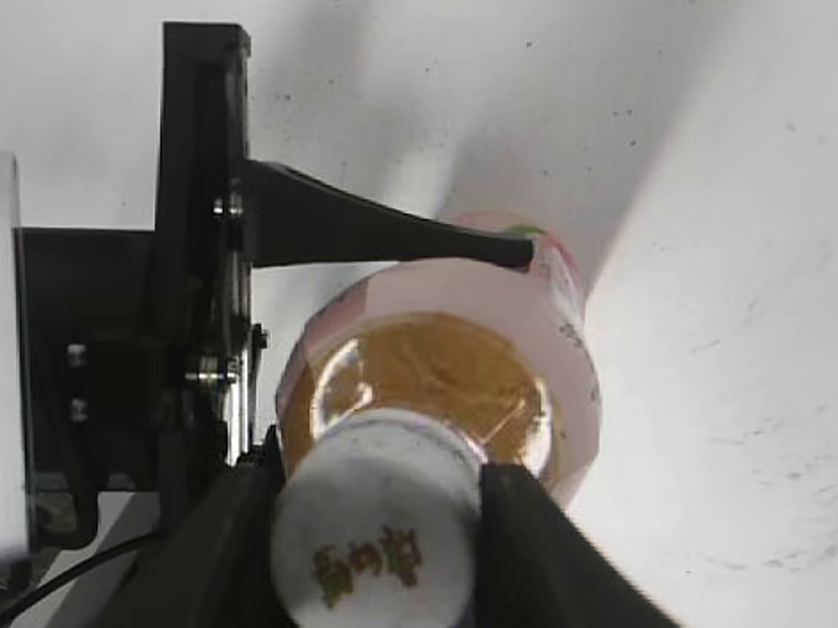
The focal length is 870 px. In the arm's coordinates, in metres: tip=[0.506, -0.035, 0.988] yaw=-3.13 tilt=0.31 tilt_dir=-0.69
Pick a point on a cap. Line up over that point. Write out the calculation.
Cap: at (372, 550)
Spot straight below the gripper: (378, 531)
Gap right in the picture ~ 0.001 m
Gap up in the picture ~ 0.001 m
Picture right, in the arm's axes = (cos(yaw), sin(yaw)) = (cos(-3.13), sin(-3.13)) = (-1.000, -0.012)
Picture up, in the arm's axes = (-sin(yaw), cos(yaw)) = (0.012, -1.000)
Move = gap right * picture right + gap up * picture up = 0.001 * (-1.000, -0.012) + 0.001 * (0.012, -1.000) = (-0.001, -0.001) m
New position = tip + move = (0.506, -0.035) + (-0.001, -0.001) = (0.505, -0.036) m
Length of the move = sqrt((-0.001)**2 + (-0.001)**2) = 0.001 m
Lined up already (within 0.02 m)? 0.001 < 0.02, so yes
